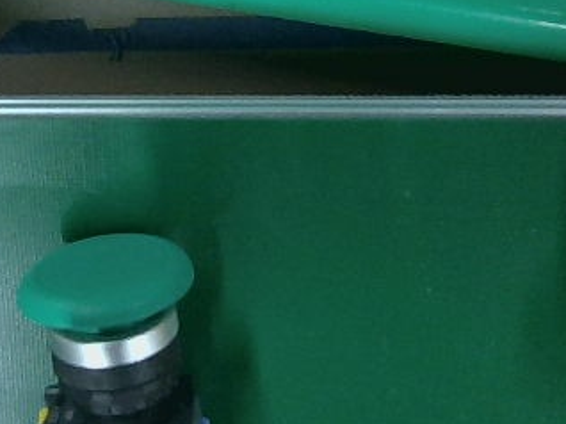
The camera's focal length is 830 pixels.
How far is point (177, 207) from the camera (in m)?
0.195
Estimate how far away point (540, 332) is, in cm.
20.0
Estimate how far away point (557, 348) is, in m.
0.201
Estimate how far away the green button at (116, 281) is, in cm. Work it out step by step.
Actual span ≈ 3.9 cm
Endpoints: (19, 298), (193, 269)
Span in the image = √((193 - 19)² + (298 - 269)²) = 176 px
Distance = focal length × actual span / span in the image = 830 × 3.9 / 176 = 18.4 cm
